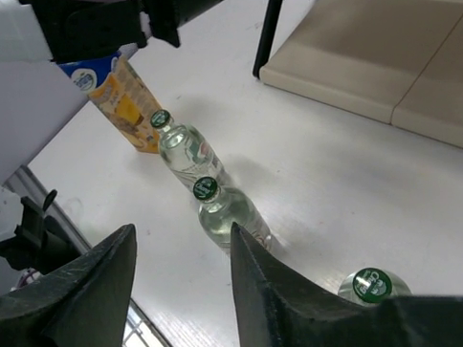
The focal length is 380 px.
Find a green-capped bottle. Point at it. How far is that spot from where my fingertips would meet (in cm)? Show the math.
Where the fingertips would meet: at (181, 233), depth ≈ 14.9 cm
Green-capped bottle: at (224, 205), depth ≈ 39.3 cm
Forward = object depth − fingertip depth = 39.3 − 14.9 = 24.4 cm
Right of the fingertips ≈ 3.6 cm
Down from the fingertips ≈ 0.1 cm
Straight-line distance = √(forward² + right² + down²) = √(24.4² + 3.6² + 0.1²) = 24.7 cm
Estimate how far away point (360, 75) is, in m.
0.55
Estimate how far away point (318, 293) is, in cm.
8.0
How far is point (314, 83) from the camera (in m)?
0.57
